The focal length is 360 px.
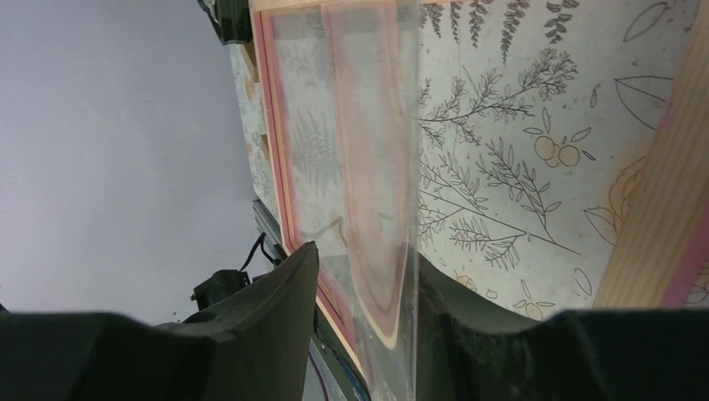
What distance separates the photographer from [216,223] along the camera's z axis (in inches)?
32.62

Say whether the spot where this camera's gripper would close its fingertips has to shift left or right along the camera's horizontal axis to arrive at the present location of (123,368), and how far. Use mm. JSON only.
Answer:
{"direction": "left", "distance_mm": 21}

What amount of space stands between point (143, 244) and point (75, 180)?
0.582 ft

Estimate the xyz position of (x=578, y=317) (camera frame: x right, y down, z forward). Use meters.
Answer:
(0.020, 0.010, 0.033)

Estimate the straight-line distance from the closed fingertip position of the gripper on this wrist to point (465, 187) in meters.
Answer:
0.074

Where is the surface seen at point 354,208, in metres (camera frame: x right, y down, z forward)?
(-0.003, 0.003, 0.318)

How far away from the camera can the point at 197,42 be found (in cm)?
68.7

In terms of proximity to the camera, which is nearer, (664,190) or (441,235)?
(664,190)

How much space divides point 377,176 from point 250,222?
0.658m

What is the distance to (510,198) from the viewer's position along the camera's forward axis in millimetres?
163

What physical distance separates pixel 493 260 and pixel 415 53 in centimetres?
11.8

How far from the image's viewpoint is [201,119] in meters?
0.738

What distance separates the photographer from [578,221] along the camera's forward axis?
0.136 m

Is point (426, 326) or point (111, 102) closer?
point (426, 326)

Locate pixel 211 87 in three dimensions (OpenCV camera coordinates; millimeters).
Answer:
(-295, -237, 726)

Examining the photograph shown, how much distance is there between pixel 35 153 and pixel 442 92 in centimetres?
76.6

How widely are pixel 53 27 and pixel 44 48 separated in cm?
3.8

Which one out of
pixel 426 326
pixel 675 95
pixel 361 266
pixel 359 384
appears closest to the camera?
pixel 426 326

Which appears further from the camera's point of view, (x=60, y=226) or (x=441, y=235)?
(x=60, y=226)

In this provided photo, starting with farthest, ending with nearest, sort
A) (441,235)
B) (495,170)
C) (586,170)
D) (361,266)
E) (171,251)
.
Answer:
1. (171,251)
2. (361,266)
3. (441,235)
4. (495,170)
5. (586,170)

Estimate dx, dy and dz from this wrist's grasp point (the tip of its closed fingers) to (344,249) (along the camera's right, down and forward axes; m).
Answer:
(-0.012, 0.027, 0.217)

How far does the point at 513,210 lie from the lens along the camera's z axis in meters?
0.163

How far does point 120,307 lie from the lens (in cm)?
79.7

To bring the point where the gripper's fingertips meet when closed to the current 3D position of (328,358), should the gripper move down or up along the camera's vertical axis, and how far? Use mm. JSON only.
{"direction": "down", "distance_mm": 207}

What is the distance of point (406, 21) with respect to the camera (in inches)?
7.79

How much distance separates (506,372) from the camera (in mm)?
46

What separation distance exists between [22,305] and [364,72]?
0.860m
